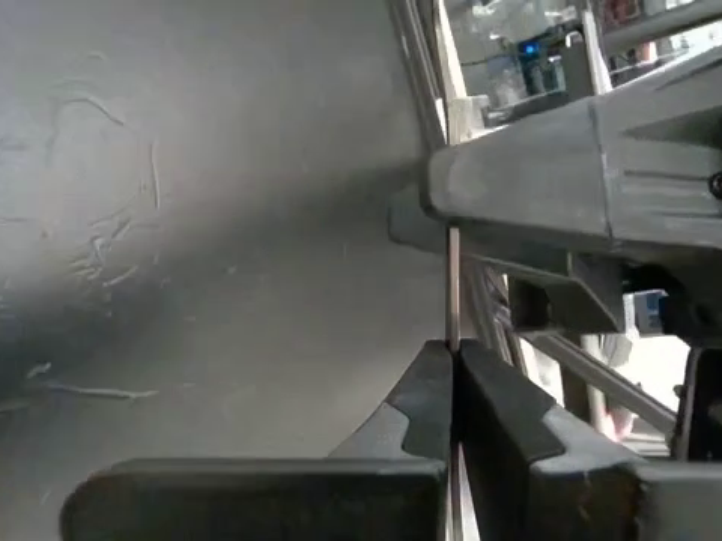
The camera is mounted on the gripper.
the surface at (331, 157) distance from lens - 33 cm
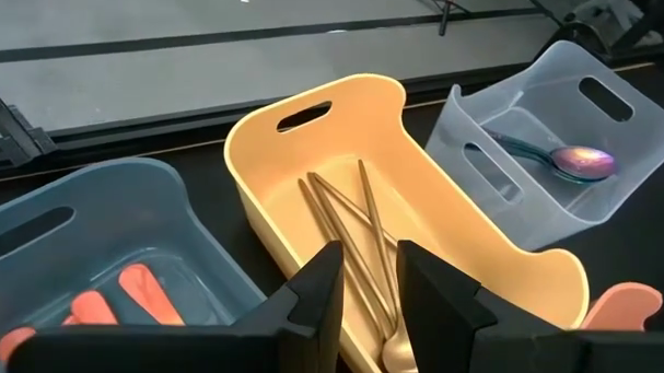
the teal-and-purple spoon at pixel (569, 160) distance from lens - 34 cm
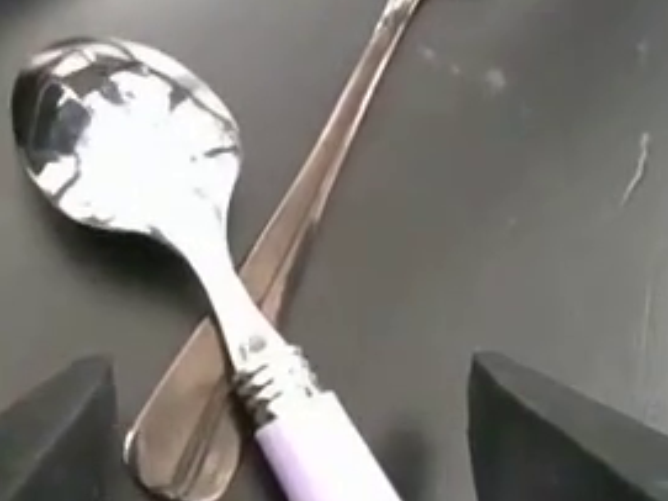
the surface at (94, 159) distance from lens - 13 cm
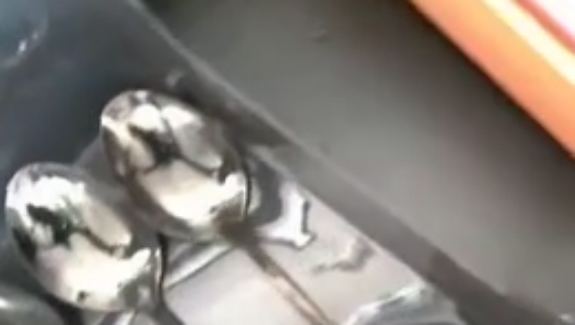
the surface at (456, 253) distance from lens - 25 cm
